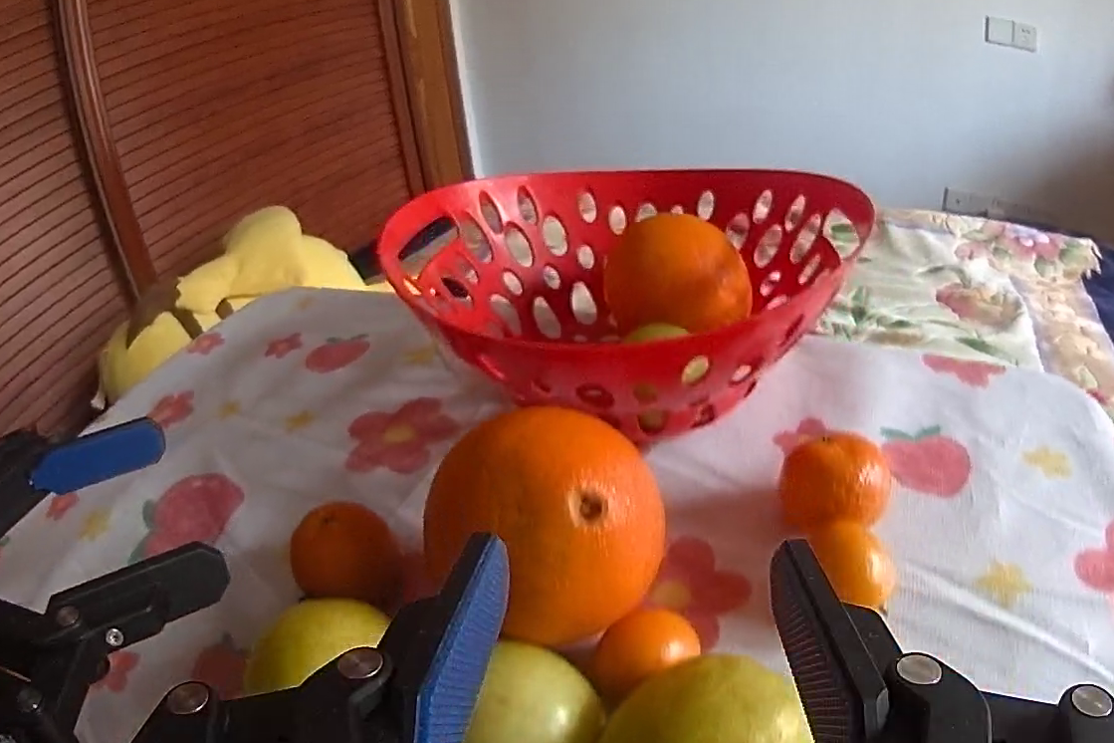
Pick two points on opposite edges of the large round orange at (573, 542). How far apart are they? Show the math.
True size: about 7.2 cm
Edge pixels: (452, 447), (642, 596)
Size in the image = sqrt((642 - 452)^2 + (596 - 447)^2) = 241 px
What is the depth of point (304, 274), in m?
0.68
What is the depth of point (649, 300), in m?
0.31
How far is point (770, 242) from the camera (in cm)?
35.9
